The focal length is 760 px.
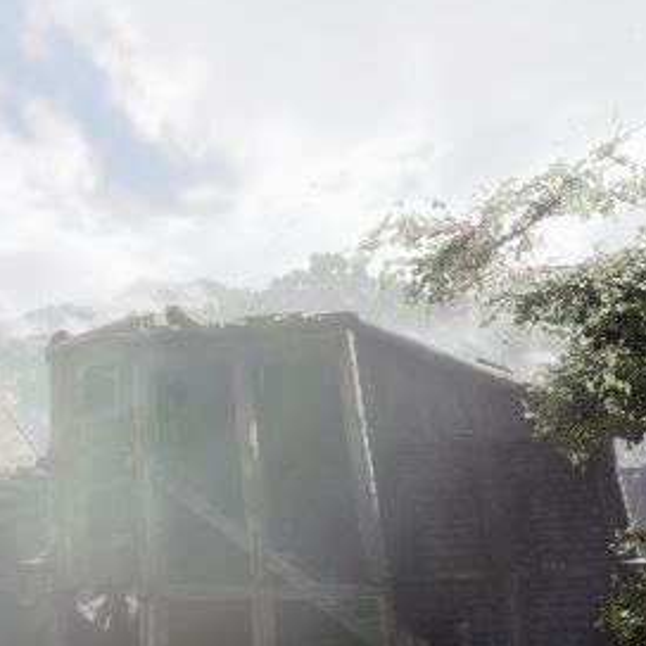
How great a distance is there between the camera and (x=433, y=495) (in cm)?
1795

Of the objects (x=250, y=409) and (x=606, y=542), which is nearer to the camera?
(x=250, y=409)

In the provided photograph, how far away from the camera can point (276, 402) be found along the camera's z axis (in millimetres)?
18477

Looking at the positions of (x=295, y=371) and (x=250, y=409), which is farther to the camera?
(x=295, y=371)

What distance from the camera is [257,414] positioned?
60.0 feet

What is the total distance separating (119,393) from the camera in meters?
16.7

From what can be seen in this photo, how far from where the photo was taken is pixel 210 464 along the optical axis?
1829 centimetres

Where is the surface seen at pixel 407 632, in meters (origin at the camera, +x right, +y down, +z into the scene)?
(1.56, 6.51, 16.33)

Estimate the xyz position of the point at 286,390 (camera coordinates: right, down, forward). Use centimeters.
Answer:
(-105, 174, 1851)

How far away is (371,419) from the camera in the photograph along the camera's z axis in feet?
59.8

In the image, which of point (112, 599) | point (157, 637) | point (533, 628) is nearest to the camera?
point (157, 637)

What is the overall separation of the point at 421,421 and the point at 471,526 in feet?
8.15

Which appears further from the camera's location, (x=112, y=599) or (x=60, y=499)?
(x=112, y=599)

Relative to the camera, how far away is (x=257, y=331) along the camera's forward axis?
16397 millimetres

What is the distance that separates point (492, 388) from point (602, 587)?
4597 mm

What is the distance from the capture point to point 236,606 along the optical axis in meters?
17.5

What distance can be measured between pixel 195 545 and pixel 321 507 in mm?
3142

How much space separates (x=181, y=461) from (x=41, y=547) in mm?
10843

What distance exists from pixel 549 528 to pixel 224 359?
25.8ft

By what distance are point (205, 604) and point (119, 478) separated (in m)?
3.84

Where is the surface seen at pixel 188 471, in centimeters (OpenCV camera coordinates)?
(-311, 342, 1671)

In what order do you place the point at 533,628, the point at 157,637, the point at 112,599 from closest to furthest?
the point at 157,637 → the point at 533,628 → the point at 112,599

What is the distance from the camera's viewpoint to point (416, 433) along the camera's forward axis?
1823 centimetres
